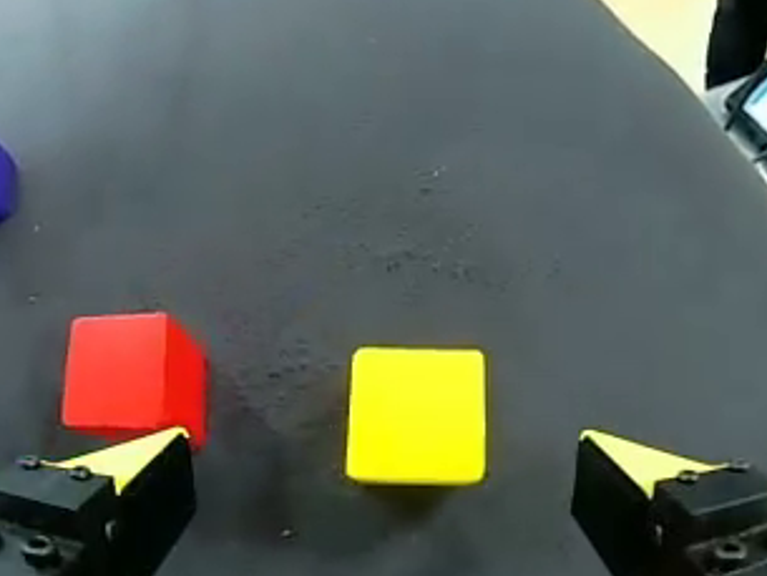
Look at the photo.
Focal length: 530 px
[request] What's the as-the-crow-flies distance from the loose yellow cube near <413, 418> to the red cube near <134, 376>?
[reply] 0.070 meters
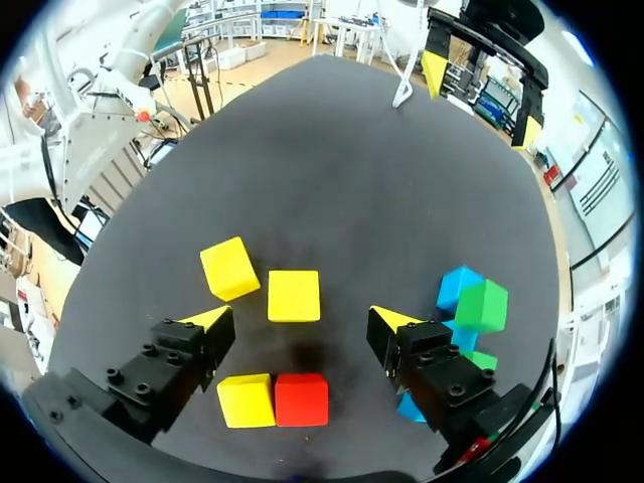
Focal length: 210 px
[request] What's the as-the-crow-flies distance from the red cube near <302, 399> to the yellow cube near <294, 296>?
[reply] 0.062 meters
